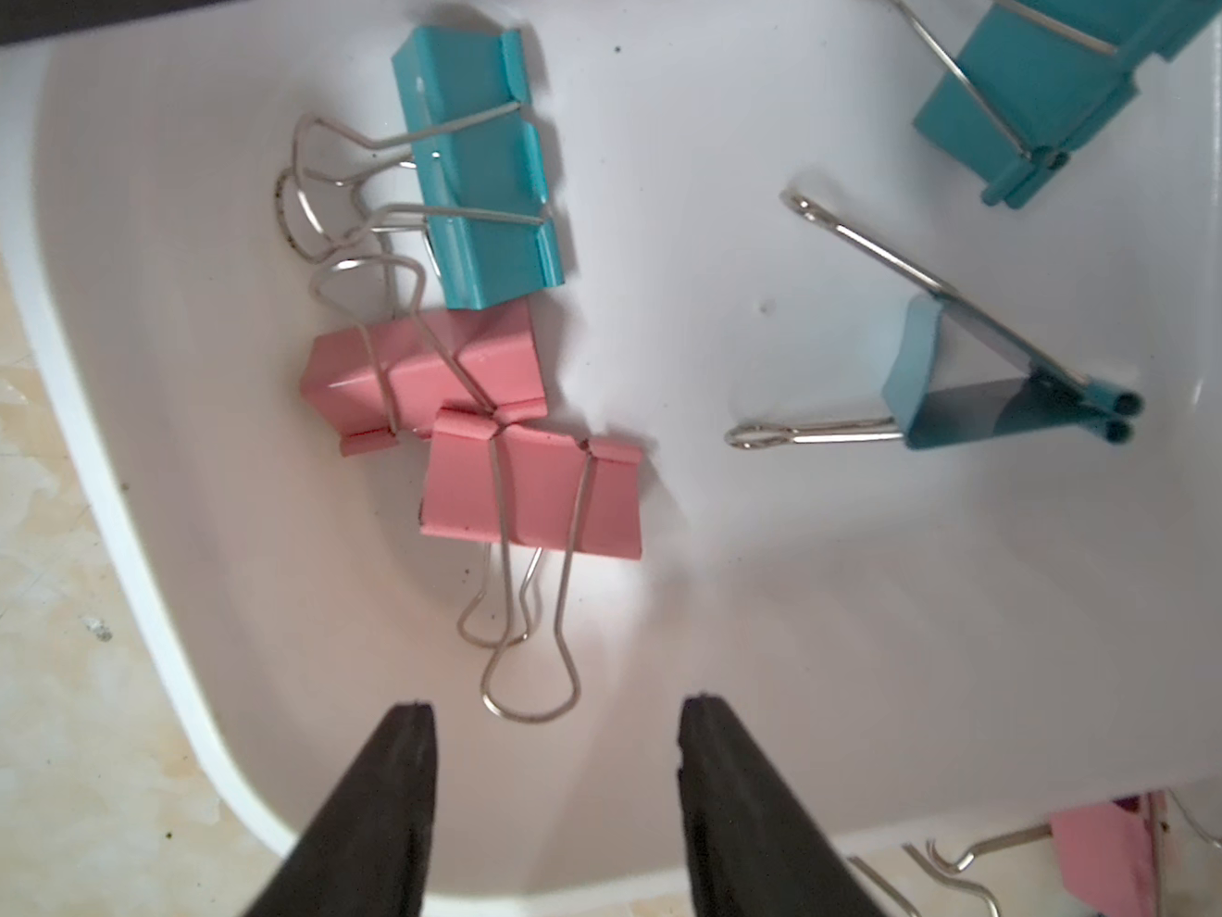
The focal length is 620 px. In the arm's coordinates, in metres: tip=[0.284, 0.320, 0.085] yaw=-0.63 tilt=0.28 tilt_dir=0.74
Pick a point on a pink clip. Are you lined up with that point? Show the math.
Pink clip: at (540, 458)
Spot straight below the gripper: (535, 547)
Gap right in the image ≈ 0.000 m
Gap up in the image ≈ 0.027 m
Image right, in the arm's axes = (cos(yaw), sin(yaw)) = (cos(-0.63), sin(-0.63)) = (0.808, -0.589)
Image up, in the arm's axes = (-sin(yaw), cos(yaw)) = (0.589, 0.808)
Move = gap right × image right + gap up × image up = 0.000 × (0.808, -0.589) + 0.027 × (0.589, 0.808) = (0.016, 0.022) m
New position = tip + move = (0.284, 0.320) + (0.016, 0.022) = (0.300, 0.342) m
Distance to move = √(0.016² + 0.022²) = 0.027 m
Lined up (within 0.02 m)? 0.027 ≥ 0.02, so no
